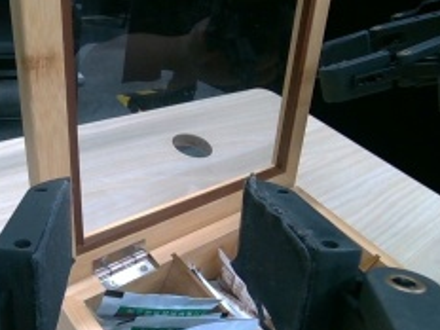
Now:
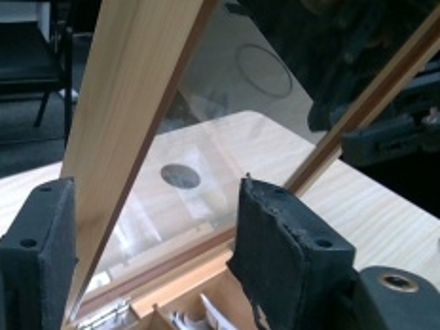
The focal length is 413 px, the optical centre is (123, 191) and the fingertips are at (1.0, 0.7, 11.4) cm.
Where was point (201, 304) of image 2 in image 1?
[219, 258]
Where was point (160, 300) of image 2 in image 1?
[178, 250]
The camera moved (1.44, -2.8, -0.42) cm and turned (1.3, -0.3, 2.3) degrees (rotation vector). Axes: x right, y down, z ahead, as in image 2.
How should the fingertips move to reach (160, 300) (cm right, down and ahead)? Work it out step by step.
Match in image 1: (178, 250)
Lens distortion: small
Without the rotation = (178, 250) rotated by (-1.3, 0.3, -2.3) degrees = (183, 257)
Shift in y = 257 - 300 = -43 px
Pixels from centre = 257 - 191 = 66 px
Depth = (focal length * move down - pixels from centre * move ahead) / shift = (413 * (-2.8) - 66 * (-0.42)) / (-43) = (-1156.4 - (-27.72)) / (-43) = -1128.68 / (-43) = 26.2 cm
Right of the camera = (x - centre x) * depth / focal length = (160 - 123) * 26.2 / 413 = 2.3 cm
Down from the camera = (y - centre y) * depth / focal length = (300 - 191) * 26.2 / 413 = 6.9 cm
Offset = (right, down, depth) - fingertips = (2.3, 6.9, 26.2) - (1.0, 0.7, 11.4) = (1.3, 6.2, 14.8) cm
Between the fingers? no
